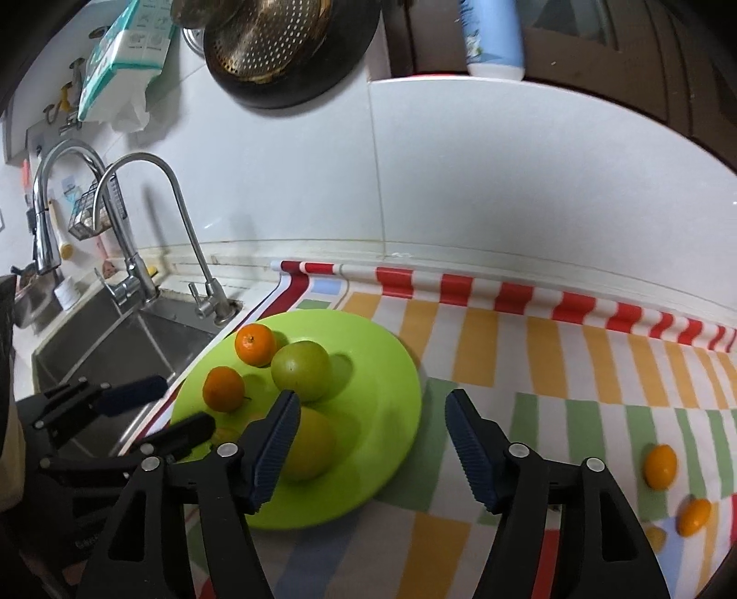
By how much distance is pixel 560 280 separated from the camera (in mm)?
262

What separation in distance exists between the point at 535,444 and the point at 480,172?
0.247 m

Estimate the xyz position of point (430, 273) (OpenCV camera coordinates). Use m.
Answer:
(0.062, -0.048, 0.302)

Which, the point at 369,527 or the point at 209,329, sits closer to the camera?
the point at 369,527

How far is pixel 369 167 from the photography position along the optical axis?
274 mm

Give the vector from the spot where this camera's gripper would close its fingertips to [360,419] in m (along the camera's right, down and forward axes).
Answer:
(-0.010, 0.040, 0.074)

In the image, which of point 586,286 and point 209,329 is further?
point 209,329

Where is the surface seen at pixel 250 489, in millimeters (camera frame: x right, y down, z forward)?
(-33, 47, 62)

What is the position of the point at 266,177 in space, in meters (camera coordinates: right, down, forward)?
(-0.139, -0.183, 0.319)

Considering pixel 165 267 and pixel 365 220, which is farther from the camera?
pixel 165 267

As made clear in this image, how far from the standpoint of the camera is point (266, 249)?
393 mm

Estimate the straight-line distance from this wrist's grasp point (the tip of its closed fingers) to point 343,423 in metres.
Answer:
0.090

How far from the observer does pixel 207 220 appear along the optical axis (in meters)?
0.403

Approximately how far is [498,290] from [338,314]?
171 millimetres

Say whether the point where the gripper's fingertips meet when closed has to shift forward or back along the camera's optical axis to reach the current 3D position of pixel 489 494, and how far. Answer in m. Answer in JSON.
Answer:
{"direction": "back", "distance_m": 0.065}

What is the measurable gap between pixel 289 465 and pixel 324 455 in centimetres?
2.2

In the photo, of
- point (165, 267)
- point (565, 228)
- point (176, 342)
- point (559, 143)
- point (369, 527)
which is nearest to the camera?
point (369, 527)

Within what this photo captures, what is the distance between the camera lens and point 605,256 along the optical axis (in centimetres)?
22.9

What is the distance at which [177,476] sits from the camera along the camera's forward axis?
2.39 inches

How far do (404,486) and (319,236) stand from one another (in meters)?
0.301

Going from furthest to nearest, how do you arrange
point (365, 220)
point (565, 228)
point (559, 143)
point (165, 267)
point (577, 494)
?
point (165, 267)
point (365, 220)
point (565, 228)
point (559, 143)
point (577, 494)

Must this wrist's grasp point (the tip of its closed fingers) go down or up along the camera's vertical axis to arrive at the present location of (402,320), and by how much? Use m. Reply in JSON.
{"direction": "up", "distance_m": 0.033}

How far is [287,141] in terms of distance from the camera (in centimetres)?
27.9

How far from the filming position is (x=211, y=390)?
20.3 centimetres

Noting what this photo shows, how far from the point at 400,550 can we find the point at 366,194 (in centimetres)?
32.6

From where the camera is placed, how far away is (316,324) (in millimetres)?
288

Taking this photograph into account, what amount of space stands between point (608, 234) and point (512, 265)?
0.122 m
